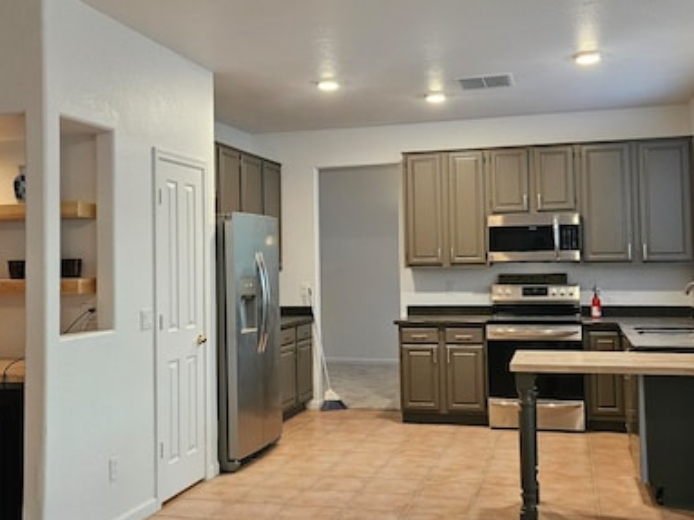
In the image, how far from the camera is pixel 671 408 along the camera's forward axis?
451 cm

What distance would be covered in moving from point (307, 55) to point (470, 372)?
308 cm

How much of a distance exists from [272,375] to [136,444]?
164cm

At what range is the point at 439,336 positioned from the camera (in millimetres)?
6755

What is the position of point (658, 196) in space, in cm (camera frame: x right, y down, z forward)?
(252, -52, 664)

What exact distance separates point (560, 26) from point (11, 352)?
344 cm

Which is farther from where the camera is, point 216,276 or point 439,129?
point 439,129

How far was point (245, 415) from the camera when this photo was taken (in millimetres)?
5369

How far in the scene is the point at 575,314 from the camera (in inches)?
271

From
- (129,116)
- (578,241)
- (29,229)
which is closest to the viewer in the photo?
(29,229)

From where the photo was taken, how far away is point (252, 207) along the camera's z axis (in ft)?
22.1

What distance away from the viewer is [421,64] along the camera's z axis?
5.17 metres

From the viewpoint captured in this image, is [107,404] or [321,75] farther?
[321,75]

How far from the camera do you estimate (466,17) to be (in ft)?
13.8

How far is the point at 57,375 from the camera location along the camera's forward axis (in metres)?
3.62

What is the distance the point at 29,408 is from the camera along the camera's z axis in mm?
3572

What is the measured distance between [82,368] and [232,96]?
9.29 feet

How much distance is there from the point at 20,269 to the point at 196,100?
1609 mm

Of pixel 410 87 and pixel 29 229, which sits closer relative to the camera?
pixel 29 229

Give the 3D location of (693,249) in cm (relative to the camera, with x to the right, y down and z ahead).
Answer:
(275, -9, 654)

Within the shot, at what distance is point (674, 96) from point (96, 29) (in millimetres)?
4521

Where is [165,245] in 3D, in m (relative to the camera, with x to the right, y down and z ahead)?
(-1.04, -0.08, 4.65)

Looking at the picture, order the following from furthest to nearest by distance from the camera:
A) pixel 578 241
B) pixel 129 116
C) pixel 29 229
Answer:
pixel 578 241, pixel 129 116, pixel 29 229
